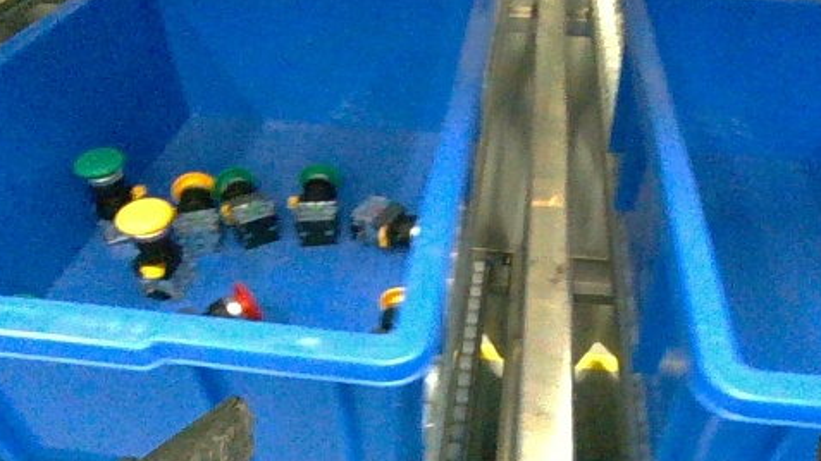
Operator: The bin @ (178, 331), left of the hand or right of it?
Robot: Left
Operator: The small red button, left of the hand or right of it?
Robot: Left
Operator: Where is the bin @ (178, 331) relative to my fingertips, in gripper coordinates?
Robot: Left by 0.133 m; down by 0.099 m; forward by 0.169 m
